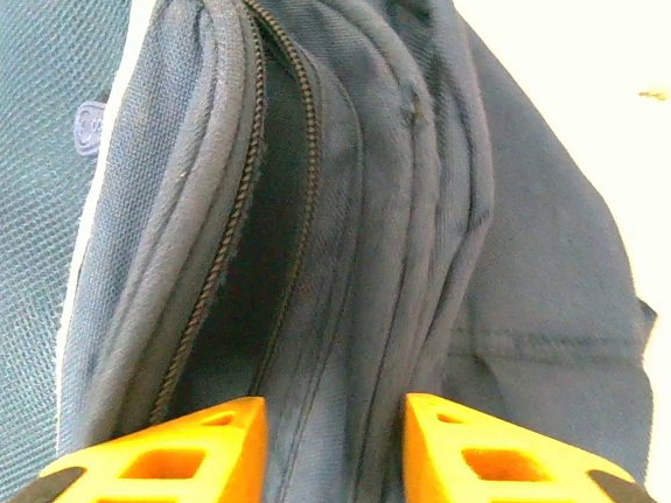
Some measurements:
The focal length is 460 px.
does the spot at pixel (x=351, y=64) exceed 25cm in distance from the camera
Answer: no
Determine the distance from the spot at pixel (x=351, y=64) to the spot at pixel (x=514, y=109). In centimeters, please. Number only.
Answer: 5.3
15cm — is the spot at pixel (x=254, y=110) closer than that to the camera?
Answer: yes
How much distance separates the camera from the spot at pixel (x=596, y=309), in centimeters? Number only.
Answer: 12.6
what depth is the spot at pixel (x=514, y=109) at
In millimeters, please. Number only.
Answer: 136
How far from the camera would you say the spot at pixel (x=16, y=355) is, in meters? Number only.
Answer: 0.125
